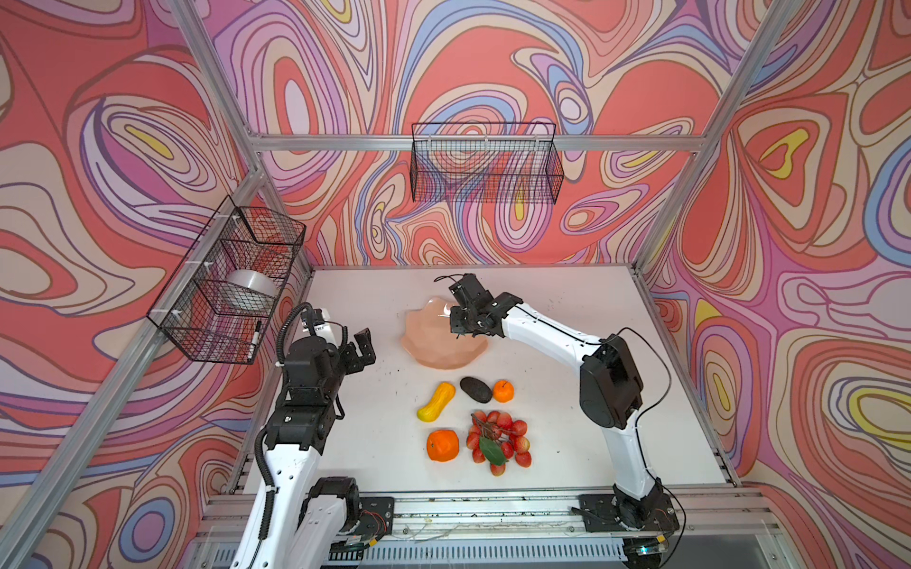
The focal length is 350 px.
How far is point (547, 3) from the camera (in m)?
0.74
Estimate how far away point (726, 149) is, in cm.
88.0
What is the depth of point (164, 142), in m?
0.67
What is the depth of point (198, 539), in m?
0.72
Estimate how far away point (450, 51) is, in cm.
79.9
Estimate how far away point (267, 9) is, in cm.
72.8
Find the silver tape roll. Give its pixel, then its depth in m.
(260, 281), 0.756 m
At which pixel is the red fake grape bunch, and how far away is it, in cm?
(494, 437), 81.6 cm
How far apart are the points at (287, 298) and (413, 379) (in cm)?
53.5
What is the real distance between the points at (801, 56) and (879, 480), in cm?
78.4
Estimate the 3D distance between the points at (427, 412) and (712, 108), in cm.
104.7
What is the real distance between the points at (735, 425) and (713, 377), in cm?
12.3
